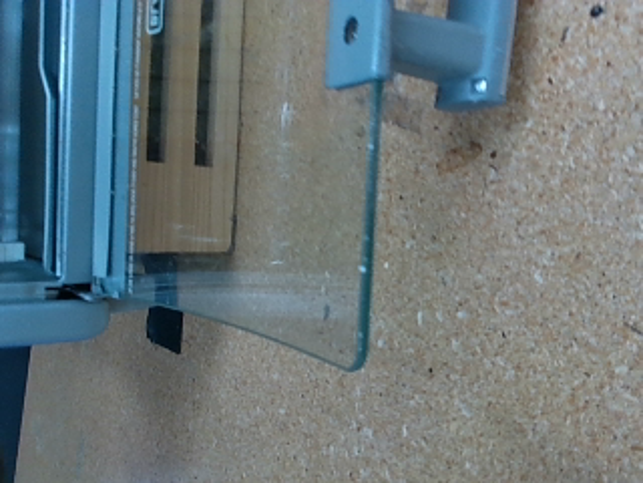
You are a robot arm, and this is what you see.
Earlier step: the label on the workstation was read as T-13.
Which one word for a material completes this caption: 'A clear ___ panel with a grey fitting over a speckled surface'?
Glass
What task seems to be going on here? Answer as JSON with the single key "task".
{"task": "opening or closing an appliance door"}
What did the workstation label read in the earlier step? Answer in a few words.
It read T-13
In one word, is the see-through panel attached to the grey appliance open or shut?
Open
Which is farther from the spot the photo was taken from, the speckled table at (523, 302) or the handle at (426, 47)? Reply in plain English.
The speckled table, I'd say.
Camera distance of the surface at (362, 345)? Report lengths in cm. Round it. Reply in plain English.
Maybe 15 centimeters.
